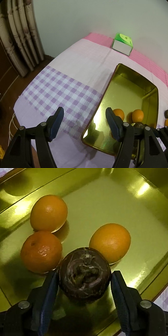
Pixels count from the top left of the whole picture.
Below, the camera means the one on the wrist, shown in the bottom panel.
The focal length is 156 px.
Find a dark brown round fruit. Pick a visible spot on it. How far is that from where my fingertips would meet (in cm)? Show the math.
Where the fingertips would meet: at (85, 277), depth: about 12.9 cm
Dark brown round fruit: at (84, 276), depth: about 10.9 cm
Ahead = object depth - fingertip depth = 10.9 - 12.9 = -2.0 cm
Right of the fingertips: about -0.1 cm
Down from the fingertips: about -0.7 cm
Distance = sqrt(ahead^2 + right^2 + down^2) = sqrt((-2.0)^2 + (-0.1)^2 + (-0.7)^2) = 2.1 cm
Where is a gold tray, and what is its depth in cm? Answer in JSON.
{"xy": [123, 200], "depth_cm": 18.8}
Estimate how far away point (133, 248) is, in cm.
16.0
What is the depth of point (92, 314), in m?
0.131
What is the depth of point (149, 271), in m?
0.149
